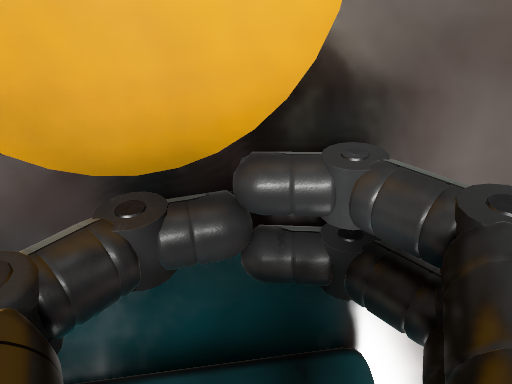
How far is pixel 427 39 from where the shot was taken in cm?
9.6

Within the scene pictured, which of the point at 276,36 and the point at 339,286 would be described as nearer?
the point at 276,36

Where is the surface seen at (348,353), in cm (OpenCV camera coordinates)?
(3.2, 5.5, 14.2)

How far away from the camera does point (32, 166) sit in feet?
0.353

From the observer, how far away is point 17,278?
0.078 m

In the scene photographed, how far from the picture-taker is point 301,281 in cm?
11.0

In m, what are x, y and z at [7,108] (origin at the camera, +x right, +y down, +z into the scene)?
(-0.053, -0.018, 0.088)

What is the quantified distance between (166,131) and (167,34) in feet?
0.067

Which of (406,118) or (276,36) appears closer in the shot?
(276,36)

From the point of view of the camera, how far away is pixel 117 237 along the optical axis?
9.3cm

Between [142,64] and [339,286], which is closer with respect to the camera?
[142,64]

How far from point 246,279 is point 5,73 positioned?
8.5 centimetres

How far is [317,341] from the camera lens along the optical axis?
0.483 ft

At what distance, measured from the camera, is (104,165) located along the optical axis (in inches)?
3.80

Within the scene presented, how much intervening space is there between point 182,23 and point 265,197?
4.1 cm

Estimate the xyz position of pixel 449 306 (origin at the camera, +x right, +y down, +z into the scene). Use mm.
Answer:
(29, 17, 63)

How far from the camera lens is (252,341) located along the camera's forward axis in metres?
0.146

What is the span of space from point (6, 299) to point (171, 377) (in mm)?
84

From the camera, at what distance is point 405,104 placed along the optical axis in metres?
0.103

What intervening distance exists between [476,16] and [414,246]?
0.179 ft

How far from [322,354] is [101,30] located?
0.120 meters
